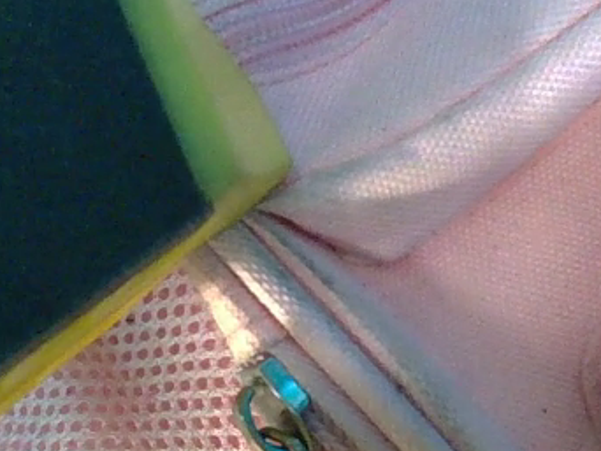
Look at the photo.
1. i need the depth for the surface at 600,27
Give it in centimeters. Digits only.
9.1
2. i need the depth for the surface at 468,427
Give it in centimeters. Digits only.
8.1
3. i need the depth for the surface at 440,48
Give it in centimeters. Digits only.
9.2
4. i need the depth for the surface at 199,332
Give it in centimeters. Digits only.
9.6
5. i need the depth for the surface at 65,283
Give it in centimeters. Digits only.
4.2
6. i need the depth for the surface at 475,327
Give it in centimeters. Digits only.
9.0
